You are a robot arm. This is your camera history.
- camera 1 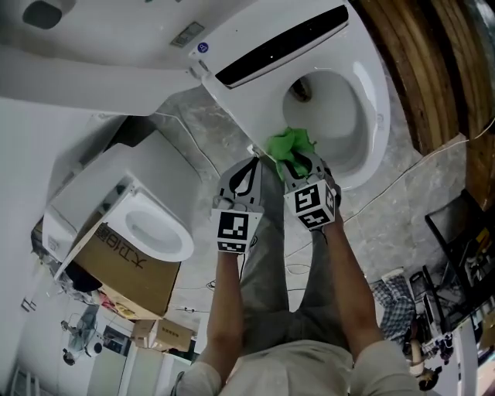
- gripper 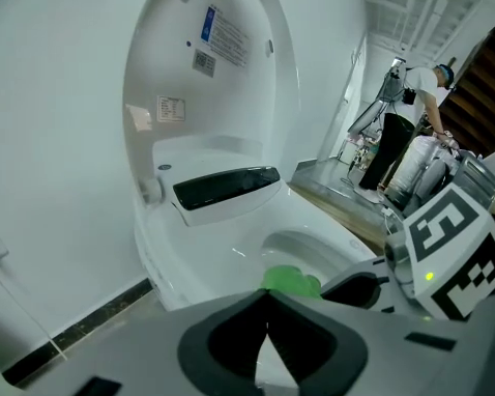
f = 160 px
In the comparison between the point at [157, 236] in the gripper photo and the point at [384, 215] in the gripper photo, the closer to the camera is the point at [157, 236] in the gripper photo.
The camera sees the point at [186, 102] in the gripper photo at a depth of 23.3 cm.
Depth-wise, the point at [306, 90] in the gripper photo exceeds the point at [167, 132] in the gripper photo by 63.7 cm.
